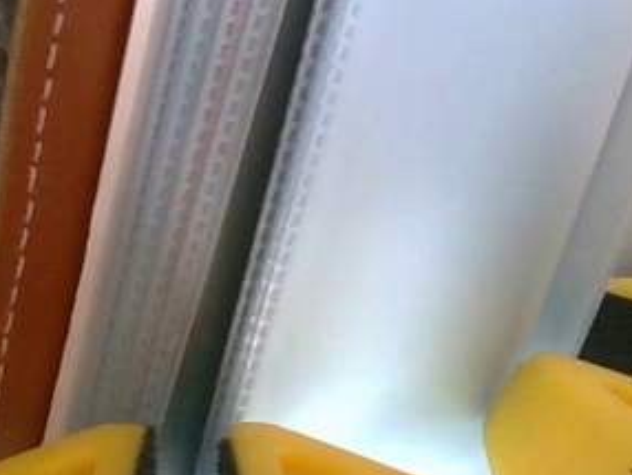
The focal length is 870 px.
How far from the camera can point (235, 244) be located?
8.8 cm

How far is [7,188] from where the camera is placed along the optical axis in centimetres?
7.8

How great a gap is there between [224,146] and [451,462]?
0.066m

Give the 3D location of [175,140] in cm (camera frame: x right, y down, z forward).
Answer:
(-1.3, -0.9, 8.0)

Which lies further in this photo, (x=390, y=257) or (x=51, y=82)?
(x=390, y=257)

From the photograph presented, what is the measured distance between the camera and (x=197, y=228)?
84 millimetres

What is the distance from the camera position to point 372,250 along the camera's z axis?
0.095 metres

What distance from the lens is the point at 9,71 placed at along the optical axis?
7.5 cm

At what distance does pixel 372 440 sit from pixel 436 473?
1.8 centimetres

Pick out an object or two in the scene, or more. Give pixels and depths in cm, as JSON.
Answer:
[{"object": "card holder", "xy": [56, 115], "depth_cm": 7.7}]

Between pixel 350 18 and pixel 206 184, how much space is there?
20 mm

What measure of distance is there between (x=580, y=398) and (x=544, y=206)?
2.3cm

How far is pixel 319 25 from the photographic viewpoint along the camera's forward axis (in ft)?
0.257

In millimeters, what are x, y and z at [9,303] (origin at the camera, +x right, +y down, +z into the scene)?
(-30, 7, 83)

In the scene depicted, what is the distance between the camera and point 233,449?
8.5cm

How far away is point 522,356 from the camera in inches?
5.01

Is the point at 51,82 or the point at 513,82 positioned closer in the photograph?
the point at 51,82
